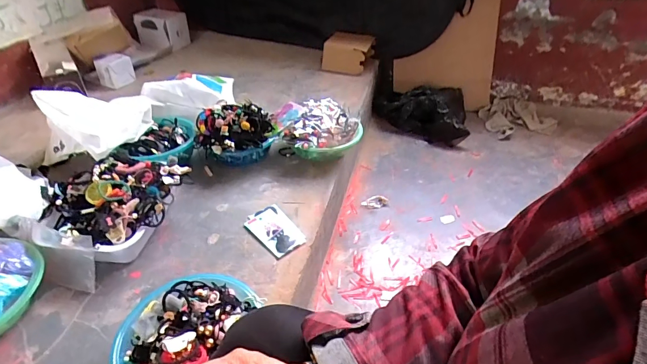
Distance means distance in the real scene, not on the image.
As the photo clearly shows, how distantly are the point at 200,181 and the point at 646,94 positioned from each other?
1.946m

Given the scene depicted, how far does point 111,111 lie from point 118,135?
7.2 centimetres

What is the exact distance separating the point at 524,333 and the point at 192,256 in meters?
0.713

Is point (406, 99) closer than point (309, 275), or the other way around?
point (309, 275)

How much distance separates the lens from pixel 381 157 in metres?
1.459

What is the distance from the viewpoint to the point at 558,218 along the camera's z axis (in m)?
0.221

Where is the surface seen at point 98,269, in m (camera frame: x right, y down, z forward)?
(-0.457, 0.178, 0.771)

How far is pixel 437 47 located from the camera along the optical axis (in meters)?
1.712

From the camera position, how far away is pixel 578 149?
1572 mm

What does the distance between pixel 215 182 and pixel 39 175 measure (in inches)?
16.81

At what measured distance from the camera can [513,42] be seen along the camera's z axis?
1.721 m

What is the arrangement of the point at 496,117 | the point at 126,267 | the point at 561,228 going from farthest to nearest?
the point at 496,117
the point at 126,267
the point at 561,228

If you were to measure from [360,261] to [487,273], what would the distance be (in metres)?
0.736

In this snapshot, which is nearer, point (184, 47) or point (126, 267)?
point (126, 267)

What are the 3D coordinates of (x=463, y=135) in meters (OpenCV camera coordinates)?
(0.553, -0.182, 1.496)

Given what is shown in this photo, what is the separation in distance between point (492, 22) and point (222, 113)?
1.291 metres

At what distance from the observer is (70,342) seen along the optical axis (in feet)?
2.127

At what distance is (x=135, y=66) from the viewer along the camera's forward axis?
158.6cm

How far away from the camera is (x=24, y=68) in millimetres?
1405

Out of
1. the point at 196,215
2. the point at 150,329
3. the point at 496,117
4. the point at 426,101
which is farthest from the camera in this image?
the point at 496,117

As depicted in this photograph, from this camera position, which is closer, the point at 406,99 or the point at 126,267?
the point at 126,267

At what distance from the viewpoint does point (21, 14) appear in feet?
4.494

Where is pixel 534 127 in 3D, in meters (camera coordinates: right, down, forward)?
(0.915, -0.235, 1.647)
